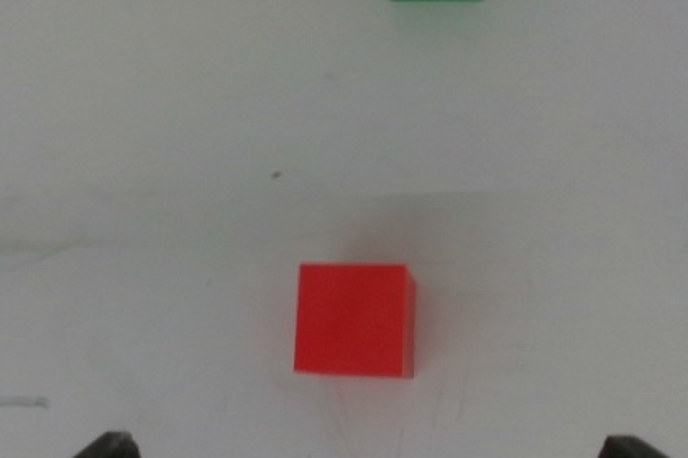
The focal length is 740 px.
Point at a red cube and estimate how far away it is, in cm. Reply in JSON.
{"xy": [353, 337], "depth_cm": 33.1}
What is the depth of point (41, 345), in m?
0.42
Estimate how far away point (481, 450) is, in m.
0.36
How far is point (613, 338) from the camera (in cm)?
35.8
